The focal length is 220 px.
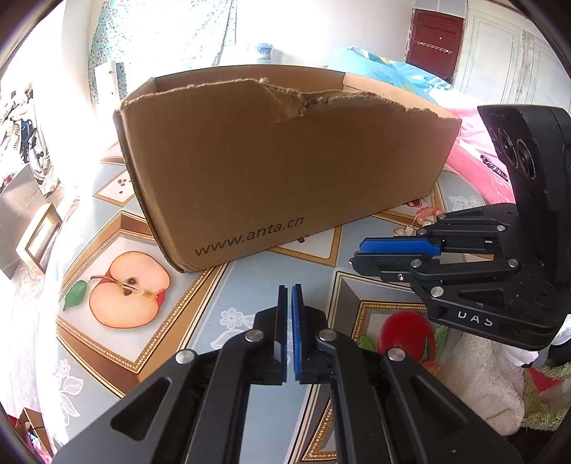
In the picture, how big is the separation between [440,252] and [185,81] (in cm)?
32.3

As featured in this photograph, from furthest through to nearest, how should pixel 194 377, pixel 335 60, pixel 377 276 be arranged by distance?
1. pixel 335 60
2. pixel 377 276
3. pixel 194 377

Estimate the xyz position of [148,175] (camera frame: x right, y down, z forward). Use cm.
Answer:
(-6.0, -2.9, 8.0)

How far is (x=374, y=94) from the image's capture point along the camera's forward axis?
98 millimetres

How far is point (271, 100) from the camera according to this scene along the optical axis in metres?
0.080

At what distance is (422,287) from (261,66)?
12.51 inches

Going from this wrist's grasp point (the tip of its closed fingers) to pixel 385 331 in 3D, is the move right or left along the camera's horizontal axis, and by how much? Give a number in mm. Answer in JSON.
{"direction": "right", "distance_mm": 66}

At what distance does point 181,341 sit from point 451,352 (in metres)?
0.189

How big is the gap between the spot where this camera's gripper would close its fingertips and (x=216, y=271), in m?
0.052

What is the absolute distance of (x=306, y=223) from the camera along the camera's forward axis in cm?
16.2

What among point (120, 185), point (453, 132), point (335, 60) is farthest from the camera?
point (335, 60)

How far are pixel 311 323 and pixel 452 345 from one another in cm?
13.0

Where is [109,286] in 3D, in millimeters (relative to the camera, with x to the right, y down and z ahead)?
(-132, 34, 122)

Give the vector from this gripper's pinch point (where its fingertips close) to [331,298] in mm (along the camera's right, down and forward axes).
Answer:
(31, 4, 10)

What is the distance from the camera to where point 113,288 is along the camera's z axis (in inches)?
4.81

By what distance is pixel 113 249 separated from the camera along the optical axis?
144 mm

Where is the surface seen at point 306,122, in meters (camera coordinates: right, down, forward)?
(0.010, -0.058, 0.097)

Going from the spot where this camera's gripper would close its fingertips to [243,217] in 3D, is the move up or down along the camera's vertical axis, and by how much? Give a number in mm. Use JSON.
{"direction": "up", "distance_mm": 48}

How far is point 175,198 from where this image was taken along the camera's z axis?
0.095 meters

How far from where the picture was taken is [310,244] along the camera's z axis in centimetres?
17.1

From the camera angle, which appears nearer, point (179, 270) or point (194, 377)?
point (194, 377)

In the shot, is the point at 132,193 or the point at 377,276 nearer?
the point at 377,276

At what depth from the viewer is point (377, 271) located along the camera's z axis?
0.138 metres

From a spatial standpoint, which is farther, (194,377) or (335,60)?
(335,60)

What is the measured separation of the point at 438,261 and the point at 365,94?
0.346 feet

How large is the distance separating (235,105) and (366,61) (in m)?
0.601

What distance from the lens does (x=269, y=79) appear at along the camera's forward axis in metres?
0.251
